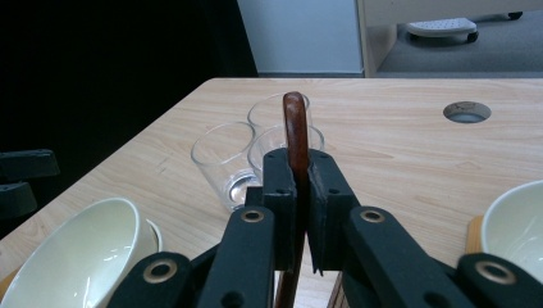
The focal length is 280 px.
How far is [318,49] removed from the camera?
164.2cm

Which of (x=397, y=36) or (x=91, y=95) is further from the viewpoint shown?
(x=397, y=36)

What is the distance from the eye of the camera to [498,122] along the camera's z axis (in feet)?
1.05

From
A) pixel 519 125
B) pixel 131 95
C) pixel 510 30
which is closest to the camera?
pixel 519 125

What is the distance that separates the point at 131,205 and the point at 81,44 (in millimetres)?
1308

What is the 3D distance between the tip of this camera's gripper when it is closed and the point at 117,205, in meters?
0.21

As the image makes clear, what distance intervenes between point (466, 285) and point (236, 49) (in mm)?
1674

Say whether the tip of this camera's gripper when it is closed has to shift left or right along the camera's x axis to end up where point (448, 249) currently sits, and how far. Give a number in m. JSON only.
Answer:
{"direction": "right", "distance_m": 0.139}

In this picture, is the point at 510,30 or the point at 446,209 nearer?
the point at 446,209

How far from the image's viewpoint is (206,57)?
67.06 inches

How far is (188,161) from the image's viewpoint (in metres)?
0.44

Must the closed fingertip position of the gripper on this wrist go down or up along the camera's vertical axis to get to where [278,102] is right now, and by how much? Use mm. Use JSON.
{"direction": "up", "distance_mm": 70}

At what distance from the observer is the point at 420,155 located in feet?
1.03

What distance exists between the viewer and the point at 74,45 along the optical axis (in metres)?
1.19

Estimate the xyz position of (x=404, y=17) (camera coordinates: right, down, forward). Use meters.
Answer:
(0.638, -0.651, 1.320)

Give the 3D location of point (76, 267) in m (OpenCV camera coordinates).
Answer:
(-0.182, 0.106, 0.258)

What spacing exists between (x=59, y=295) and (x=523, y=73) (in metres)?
1.75

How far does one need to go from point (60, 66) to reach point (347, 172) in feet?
4.40

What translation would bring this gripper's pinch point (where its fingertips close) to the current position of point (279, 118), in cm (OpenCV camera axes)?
(0.2, -4.9, 22.7)

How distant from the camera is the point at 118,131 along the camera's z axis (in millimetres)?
1401

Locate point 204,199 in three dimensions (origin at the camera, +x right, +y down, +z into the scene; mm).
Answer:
(-87, 60, 365)

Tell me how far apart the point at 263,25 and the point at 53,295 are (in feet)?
5.75

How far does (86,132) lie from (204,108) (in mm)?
1007

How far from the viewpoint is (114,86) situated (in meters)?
1.35

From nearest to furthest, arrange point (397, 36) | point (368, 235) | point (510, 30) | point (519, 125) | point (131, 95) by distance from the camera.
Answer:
point (368, 235), point (519, 125), point (131, 95), point (510, 30), point (397, 36)

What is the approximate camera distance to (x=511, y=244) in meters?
0.19

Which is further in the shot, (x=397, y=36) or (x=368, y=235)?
(x=397, y=36)
